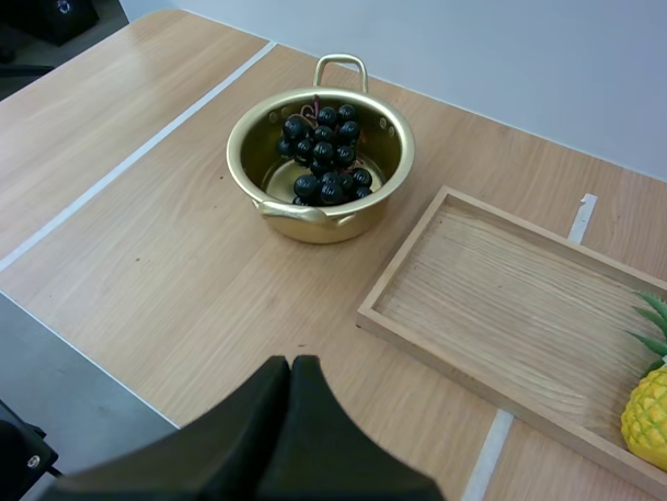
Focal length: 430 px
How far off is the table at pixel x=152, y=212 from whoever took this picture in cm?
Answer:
around 43.0 centimeters
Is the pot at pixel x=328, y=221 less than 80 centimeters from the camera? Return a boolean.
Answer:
true
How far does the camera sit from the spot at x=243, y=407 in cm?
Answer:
around 8.2 centimeters
